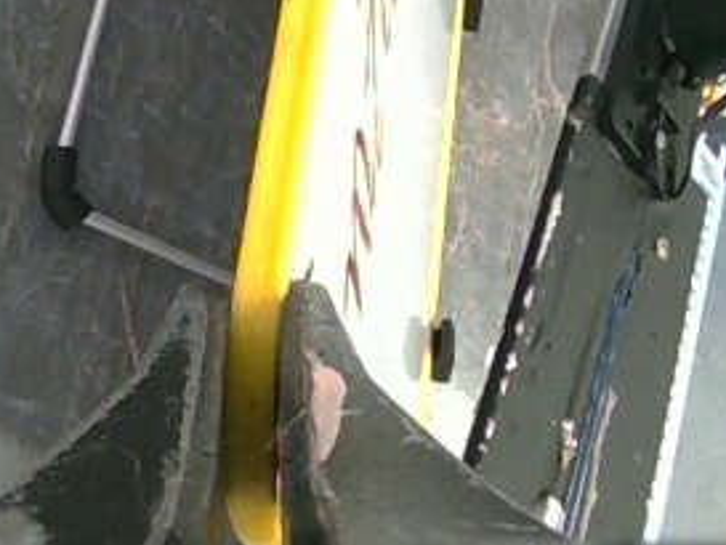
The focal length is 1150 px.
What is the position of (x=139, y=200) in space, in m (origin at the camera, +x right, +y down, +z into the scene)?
(-0.074, -0.024, 0.370)

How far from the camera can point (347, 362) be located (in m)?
0.116

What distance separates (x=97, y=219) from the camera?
1.167 ft

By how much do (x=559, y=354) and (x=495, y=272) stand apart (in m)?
0.052

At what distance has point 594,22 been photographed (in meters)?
0.602

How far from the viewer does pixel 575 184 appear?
1.835ft

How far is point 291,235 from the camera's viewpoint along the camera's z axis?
0.142m

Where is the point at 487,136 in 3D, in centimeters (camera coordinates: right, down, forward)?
(5.4, -6.1, 51.8)

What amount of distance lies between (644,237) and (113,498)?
539 millimetres

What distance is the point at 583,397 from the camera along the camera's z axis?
1.757 ft

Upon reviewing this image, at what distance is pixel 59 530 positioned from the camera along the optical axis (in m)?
0.076

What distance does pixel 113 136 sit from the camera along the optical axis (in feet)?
1.202

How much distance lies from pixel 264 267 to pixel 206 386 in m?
0.032

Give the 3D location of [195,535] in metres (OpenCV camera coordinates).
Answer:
(-0.011, 0.017, 0.076)

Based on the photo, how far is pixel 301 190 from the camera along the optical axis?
14.5 centimetres
